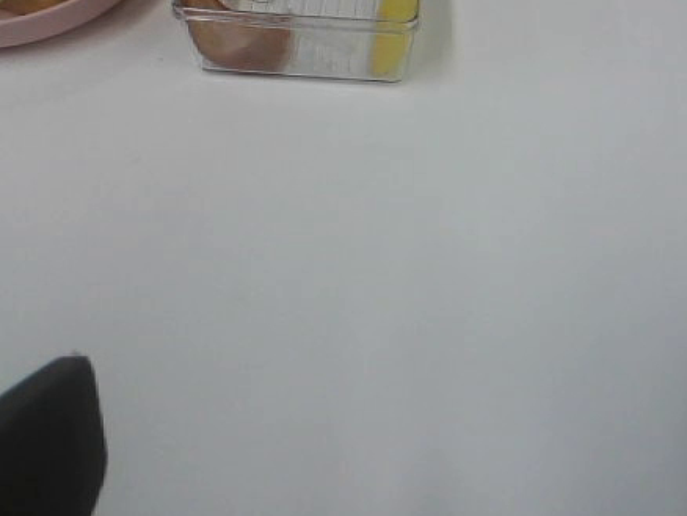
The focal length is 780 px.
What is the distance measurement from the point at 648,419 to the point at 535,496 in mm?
61

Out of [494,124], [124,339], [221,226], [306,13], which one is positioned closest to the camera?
[124,339]

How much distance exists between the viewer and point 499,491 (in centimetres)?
32.5

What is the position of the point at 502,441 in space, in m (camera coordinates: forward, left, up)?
(0.336, -0.067, -0.077)

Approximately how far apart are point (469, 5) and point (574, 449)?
279mm

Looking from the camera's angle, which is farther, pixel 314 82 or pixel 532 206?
pixel 314 82

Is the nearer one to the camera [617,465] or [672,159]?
[617,465]

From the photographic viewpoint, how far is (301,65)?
0.435 meters

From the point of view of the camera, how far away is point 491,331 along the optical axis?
14.22 inches

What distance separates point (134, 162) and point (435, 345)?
0.186 m

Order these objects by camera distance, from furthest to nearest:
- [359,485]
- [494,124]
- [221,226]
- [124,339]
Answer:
[494,124]
[221,226]
[124,339]
[359,485]

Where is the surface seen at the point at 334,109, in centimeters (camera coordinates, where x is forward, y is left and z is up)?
(43.5, 0.5, 8.3)

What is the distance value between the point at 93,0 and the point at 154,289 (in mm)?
186

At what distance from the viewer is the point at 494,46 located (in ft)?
1.503

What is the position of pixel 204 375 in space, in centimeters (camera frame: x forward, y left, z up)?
(35.4, 6.0, -5.1)

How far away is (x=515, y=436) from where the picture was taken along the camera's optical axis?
1.103ft

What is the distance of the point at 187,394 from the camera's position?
1.148 ft

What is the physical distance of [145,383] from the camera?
0.354 meters

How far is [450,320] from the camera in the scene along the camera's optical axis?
0.365 m

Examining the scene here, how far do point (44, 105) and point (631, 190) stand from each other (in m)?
0.320

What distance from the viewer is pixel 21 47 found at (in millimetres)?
463

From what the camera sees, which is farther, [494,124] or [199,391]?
[494,124]

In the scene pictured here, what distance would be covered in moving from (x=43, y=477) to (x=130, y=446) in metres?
0.244
